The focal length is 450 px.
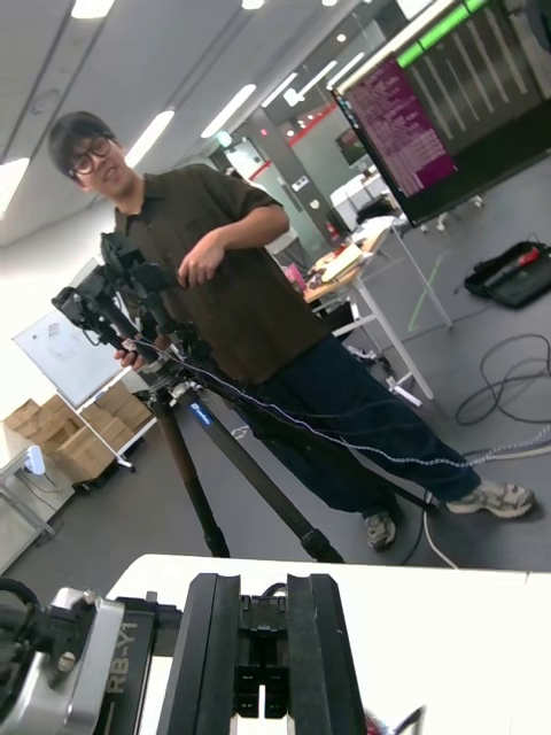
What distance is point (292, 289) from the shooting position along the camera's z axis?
1.439 meters

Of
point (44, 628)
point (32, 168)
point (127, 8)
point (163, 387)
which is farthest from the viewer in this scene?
point (32, 168)

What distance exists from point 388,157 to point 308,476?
4.092ft

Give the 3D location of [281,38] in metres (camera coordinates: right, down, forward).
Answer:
(0.131, -3.402, 4.593)

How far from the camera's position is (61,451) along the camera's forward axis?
15.286 feet

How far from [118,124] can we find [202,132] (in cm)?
129.3

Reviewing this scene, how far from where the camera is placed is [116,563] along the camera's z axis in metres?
3.077

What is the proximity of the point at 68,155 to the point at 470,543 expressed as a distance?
167.2 cm

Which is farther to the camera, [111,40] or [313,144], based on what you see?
[313,144]

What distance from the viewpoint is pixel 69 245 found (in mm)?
5725

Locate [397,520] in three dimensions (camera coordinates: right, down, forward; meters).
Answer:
(0.489, 0.579, 1.710)

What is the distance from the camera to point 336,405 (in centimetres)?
141.5

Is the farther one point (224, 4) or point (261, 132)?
point (261, 132)

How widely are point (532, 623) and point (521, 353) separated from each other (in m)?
1.849

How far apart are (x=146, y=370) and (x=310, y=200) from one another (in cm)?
426.3

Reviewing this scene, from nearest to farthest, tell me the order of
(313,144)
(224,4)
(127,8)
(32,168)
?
(127,8), (224,4), (32,168), (313,144)

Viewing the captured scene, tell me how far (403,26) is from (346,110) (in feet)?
1.025

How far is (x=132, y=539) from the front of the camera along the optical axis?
3233mm

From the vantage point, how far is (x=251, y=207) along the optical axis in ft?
4.313

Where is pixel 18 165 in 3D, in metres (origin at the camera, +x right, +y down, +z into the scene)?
(-2.156, -1.750, 3.849)

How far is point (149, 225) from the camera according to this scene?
1.402 m

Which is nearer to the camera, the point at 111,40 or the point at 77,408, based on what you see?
the point at 111,40

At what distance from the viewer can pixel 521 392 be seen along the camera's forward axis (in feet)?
5.944
